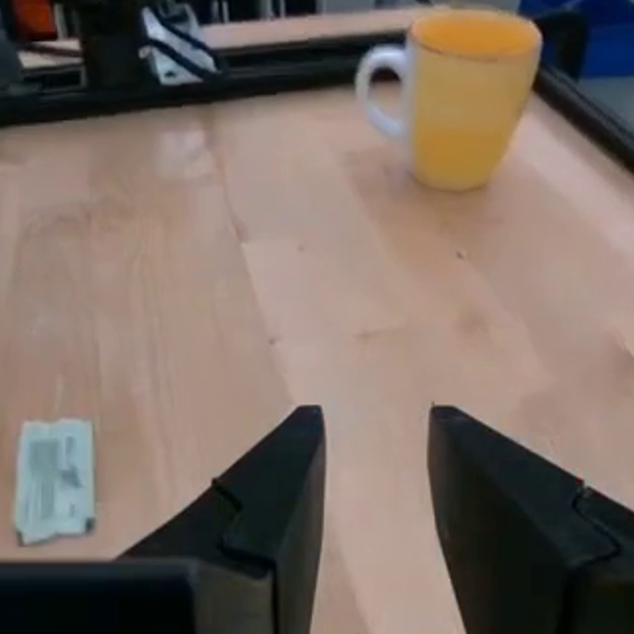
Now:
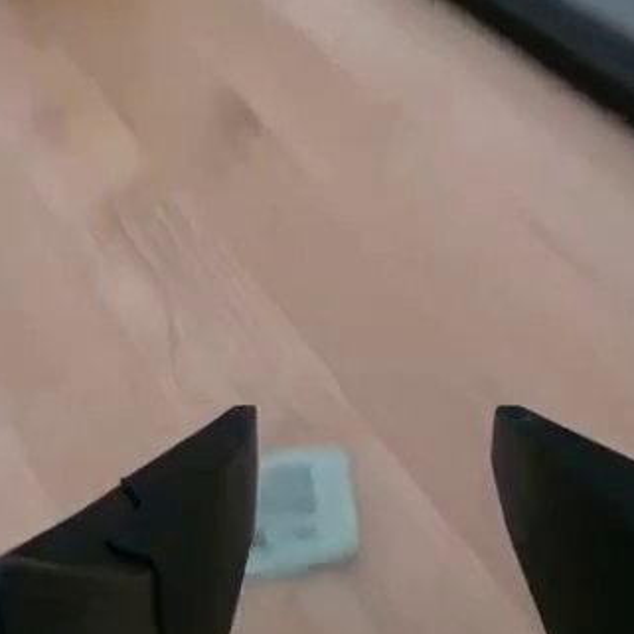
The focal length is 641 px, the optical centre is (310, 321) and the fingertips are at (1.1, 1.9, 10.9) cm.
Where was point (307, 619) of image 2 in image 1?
out of view
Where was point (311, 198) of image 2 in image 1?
out of view
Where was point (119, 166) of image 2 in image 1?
[531, 376]
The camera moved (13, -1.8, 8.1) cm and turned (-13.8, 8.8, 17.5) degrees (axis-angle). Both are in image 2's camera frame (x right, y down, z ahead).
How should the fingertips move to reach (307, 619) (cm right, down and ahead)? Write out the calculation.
Same point in image 1: out of view, so can't triangulate
Depth by eye ≈ 16.6 cm
Right of the camera = (x − centre x) × depth / focal length = (307 − 310) × 16.6 / 641 = -0.1 cm
Down from the camera = (y − centre y) × depth / focal length = (619 − 321) × 16.6 / 641 = 7.7 cm
From the fingertips = (right, down, depth) − fingertips = (-0.1, 7.7, 16.6) − (1.1, 1.9, 10.9) = (-1.2, 5.8, 5.7) cm
Between the fingers? no
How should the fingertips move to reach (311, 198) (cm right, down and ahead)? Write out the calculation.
Same point in image 1: out of view, so can't triangulate
Depth by eye ≈ 23.8 cm
Right of the camera = (x − centre x) × depth / focal length = (311 − 310) × 23.8 / 641 = 0.0 cm
Down from the camera = (y − centre y) × depth / focal length = (198 − 321) × 23.8 / 641 = -4.6 cm
From the fingertips = (right, down, depth) − fingertips = (0.0, -4.6, 23.8) − (1.1, 1.9, 10.9) = (-1.1, -6.5, 12.9) cm
Between the fingers? no
